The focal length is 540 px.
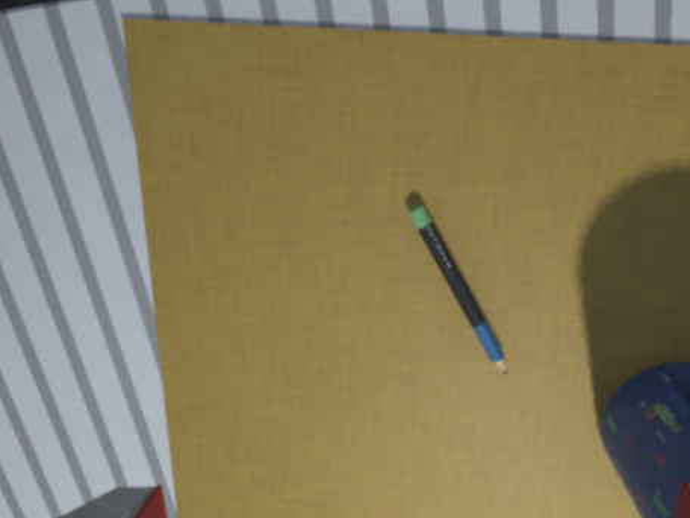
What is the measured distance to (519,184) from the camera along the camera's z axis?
9.83 inches

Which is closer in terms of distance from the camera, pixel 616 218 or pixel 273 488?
pixel 616 218

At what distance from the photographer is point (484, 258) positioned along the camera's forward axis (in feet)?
0.858

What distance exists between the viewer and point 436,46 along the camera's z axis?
0.784 ft

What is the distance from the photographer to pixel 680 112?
232mm

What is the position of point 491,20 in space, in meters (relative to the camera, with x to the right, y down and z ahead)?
(0.064, -0.104, 0.236)

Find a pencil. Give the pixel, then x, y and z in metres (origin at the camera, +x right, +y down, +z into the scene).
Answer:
(457, 285), at (0.056, 0.013, 0.259)

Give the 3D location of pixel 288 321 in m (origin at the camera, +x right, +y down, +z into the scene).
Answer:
(-0.029, 0.033, 0.285)

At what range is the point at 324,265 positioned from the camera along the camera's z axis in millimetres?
274

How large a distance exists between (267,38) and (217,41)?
22 mm

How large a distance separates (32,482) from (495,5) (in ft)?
1.206

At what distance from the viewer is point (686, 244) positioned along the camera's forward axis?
246 mm

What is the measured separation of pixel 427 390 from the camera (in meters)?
0.286

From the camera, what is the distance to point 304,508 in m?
0.317

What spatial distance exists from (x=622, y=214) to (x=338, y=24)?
158 millimetres

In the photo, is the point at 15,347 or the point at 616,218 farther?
the point at 15,347

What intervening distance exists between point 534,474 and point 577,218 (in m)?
0.148
